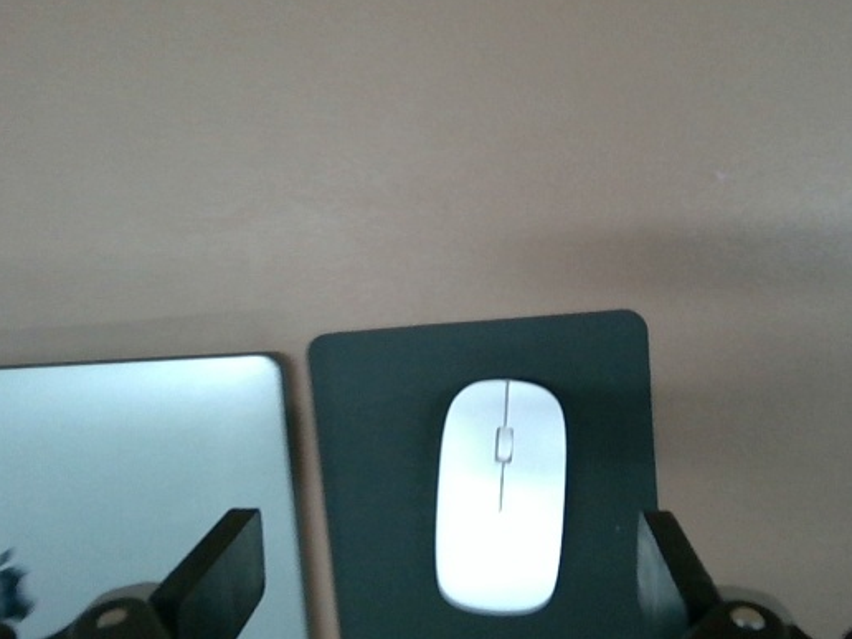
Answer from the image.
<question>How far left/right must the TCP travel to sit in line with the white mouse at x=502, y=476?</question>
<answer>right: 1.6 cm</answer>
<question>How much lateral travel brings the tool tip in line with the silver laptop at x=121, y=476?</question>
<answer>left: 16.9 cm</answer>
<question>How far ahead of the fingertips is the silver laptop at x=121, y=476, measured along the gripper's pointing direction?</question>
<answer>14.1 cm</answer>
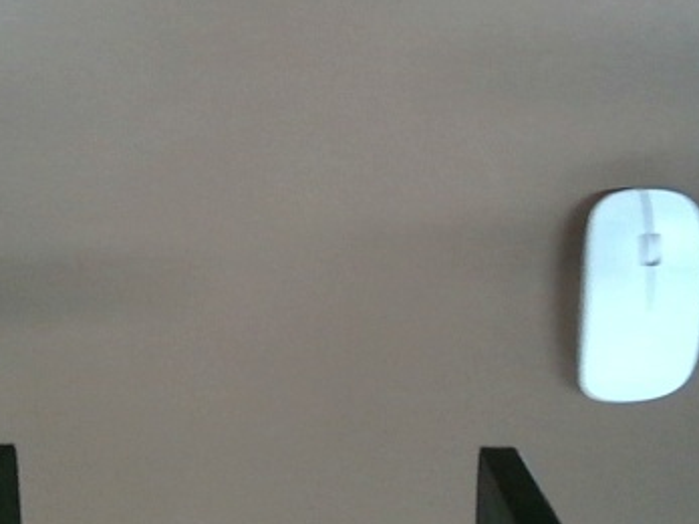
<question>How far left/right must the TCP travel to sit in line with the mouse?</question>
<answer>right: 17.7 cm</answer>
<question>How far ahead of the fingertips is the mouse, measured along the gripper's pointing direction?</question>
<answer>21.1 cm</answer>
